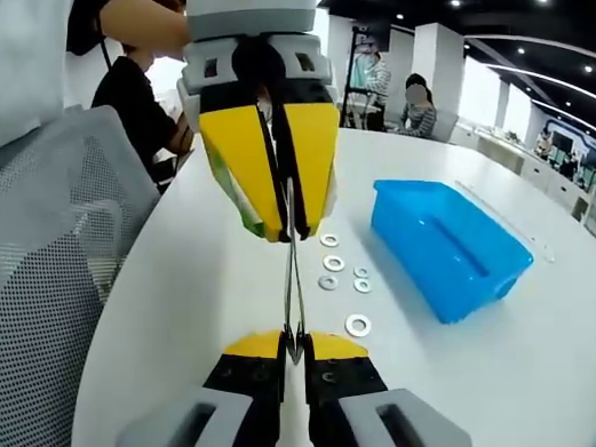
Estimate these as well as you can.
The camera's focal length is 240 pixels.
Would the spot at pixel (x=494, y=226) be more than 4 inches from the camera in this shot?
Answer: Yes.
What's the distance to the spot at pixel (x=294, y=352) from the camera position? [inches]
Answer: 4
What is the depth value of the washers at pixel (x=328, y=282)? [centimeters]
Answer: 20
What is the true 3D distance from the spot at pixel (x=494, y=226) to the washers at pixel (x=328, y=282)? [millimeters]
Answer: 198
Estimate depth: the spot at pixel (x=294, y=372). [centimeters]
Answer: 13
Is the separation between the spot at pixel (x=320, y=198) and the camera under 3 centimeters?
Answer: No.
